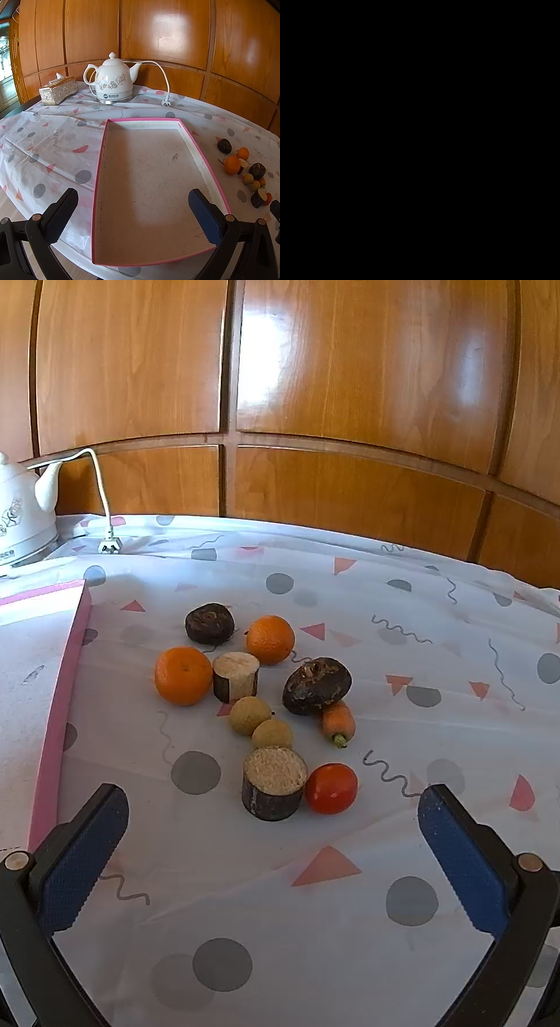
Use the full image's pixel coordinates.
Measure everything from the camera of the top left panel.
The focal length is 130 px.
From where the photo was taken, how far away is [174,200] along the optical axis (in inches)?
7.25

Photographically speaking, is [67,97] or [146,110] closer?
[146,110]

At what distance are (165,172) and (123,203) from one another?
9.2 centimetres

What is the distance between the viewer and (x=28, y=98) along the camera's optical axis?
0.961m

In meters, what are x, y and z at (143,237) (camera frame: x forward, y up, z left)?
(0.138, -0.125, -0.006)

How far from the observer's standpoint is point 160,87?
0.538m

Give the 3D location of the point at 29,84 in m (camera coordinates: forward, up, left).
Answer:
(0.835, 0.555, 1.022)

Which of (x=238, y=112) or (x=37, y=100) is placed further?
(x=37, y=100)

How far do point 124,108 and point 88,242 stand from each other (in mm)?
378

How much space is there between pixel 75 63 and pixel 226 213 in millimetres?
868

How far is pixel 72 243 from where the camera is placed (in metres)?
0.126

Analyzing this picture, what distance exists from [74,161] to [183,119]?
1.048 ft

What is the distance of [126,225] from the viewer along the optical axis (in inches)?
5.89

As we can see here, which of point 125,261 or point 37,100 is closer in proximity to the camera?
point 125,261

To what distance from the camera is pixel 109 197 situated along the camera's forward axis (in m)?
0.182

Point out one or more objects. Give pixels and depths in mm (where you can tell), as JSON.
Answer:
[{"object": "tissue box", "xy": [58, 90], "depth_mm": 478}, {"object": "white ceramic kettle", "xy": [112, 81], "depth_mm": 424}, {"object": "shallow pink-rimmed tray", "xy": [205, 156]}]

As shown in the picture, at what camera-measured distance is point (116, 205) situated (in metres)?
0.173

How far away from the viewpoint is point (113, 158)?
24.8cm
